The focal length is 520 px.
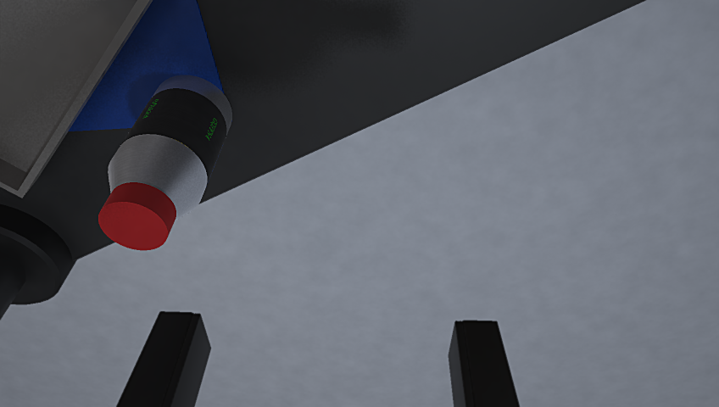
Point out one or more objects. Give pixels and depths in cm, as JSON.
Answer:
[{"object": "bottle", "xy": [164, 162], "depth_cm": 23.9}]

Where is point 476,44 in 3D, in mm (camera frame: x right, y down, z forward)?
(61, -83, 275)

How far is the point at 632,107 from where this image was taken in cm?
114.1

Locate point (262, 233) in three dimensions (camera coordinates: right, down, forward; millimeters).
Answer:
(-266, 83, 1441)

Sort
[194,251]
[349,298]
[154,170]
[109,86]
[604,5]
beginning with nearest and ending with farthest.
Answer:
[154,170], [604,5], [109,86], [194,251], [349,298]

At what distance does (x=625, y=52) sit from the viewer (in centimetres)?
106.0

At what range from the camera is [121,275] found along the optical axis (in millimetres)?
1583

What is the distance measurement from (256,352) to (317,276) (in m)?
0.474

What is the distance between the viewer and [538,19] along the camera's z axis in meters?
0.265

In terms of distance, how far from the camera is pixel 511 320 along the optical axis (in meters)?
1.658

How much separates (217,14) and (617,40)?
3.271ft

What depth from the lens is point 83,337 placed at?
180.8 centimetres

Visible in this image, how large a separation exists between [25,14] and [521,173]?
3.771 ft

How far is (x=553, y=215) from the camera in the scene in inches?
53.50

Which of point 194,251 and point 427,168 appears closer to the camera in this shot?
point 427,168

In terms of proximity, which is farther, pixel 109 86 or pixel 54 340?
pixel 54 340

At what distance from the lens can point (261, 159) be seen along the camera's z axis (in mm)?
330

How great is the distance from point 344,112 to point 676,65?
3.402ft
